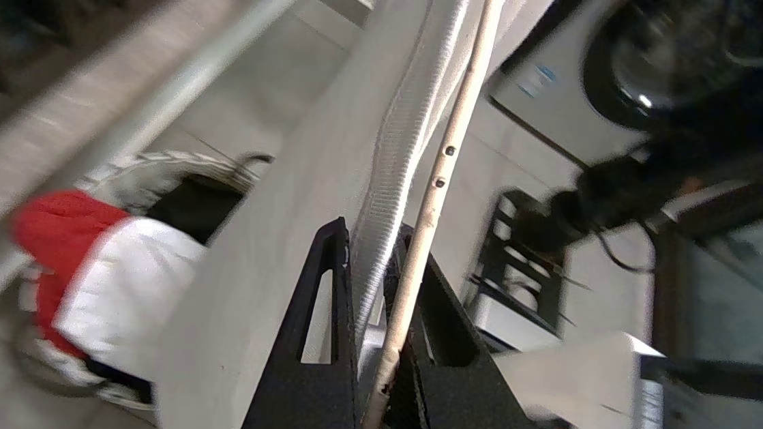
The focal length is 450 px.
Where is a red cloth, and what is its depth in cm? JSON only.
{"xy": [61, 222], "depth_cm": 56.7}
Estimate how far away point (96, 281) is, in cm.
56.0
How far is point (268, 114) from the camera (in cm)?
127.5
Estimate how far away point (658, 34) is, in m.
1.214
